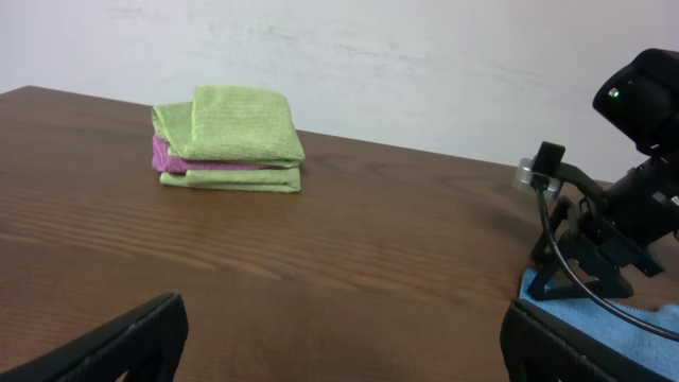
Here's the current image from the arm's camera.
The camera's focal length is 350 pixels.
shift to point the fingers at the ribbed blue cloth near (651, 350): Right by 29 cm; down by 20 cm.
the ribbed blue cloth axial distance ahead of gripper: 15 cm.
